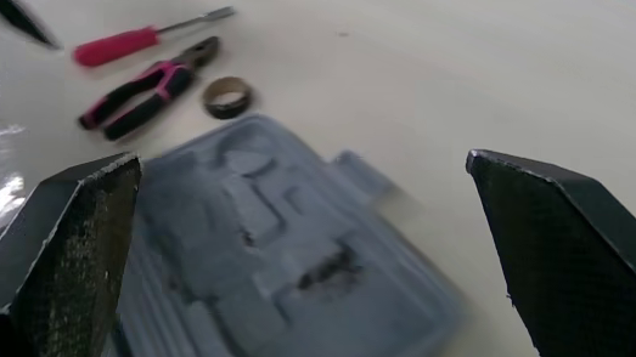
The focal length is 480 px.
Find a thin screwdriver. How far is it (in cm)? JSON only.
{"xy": [93, 54], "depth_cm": 47.0}
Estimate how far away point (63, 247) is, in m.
0.065
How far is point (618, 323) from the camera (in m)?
0.060
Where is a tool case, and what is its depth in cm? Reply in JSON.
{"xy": [276, 305], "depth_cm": 24.2}
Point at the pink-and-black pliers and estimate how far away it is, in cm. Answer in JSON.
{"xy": [168, 78], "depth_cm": 41.4}
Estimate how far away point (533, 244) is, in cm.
7.8
